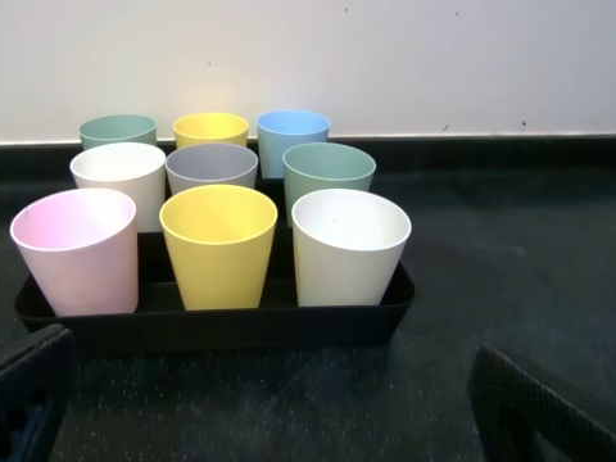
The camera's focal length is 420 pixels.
Does the pink cup at (73, 231) span less than 1.2 inches in width?
Options: Yes | No
=> No
The teal cup at (325, 166) stays put; if you carried the pink cup at (73, 231) there, would you move it right or left across the image?
Options: left | right
=> right
which direction does the black rectangular plastic tray at (164, 327) have to move sideways to be centered in the pic?
Options: left | right
=> right
